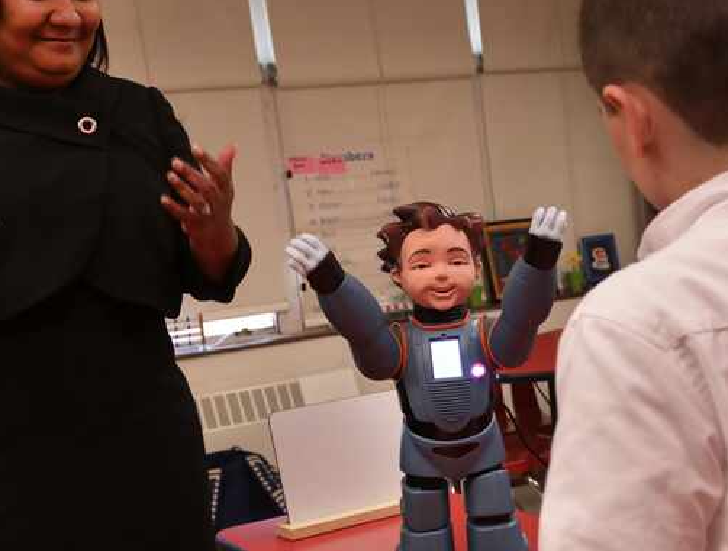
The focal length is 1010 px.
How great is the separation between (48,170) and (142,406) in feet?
1.01

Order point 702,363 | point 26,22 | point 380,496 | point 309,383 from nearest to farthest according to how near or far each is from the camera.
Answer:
point 702,363, point 26,22, point 380,496, point 309,383

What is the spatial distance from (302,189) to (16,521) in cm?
367

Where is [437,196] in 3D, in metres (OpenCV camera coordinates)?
(0.37, -0.40, 5.13)

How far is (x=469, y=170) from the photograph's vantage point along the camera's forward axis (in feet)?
17.0

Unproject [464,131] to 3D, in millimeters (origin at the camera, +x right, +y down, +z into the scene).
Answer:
(518, -737, 5199)

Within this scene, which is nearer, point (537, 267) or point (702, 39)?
point (702, 39)

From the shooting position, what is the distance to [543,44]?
17.9 ft

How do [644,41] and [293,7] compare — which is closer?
[644,41]

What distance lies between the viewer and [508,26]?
5.36 meters

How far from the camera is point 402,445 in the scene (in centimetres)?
134

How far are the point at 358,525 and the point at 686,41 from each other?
4.04 ft

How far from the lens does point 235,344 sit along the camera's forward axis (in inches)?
182

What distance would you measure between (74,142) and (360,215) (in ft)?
12.0

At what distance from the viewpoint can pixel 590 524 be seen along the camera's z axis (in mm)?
603

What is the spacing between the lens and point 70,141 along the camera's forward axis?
49.2 inches

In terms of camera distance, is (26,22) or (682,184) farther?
(26,22)

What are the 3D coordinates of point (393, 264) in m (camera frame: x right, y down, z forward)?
(0.04, -0.02, 1.46)

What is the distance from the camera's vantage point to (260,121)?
4.71 meters

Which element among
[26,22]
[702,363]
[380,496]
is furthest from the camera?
[380,496]

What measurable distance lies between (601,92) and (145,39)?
408cm

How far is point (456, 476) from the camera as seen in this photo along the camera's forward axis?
1314 mm

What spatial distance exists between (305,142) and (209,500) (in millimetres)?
3590
